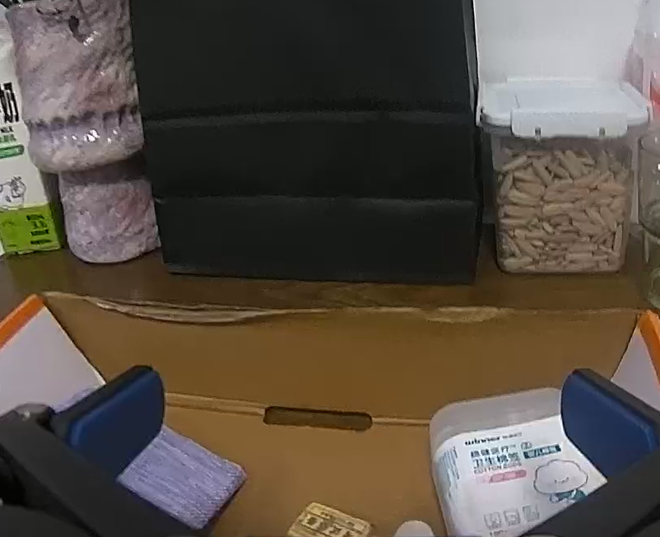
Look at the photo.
Input: Need depth of the point at (522, 331) from the camera.
Output: Roughly 27.2 cm from the viewpoint.
Input: please estimate depth for the point at (193, 324)
Output: The depth is 31.6 cm.
Input: Give the depth of the point at (402, 230) relative to the camera.
Output: Estimated at 42.9 cm.
Input: Estimate depth: the point at (343, 211).
Output: That's 43.7 cm.
Input: What's the distance from my viewpoint to the point at (152, 140)?
Output: 45.7 cm.
Input: What's the distance from my viewpoint to the point at (490, 338)?
Output: 27.7 cm.
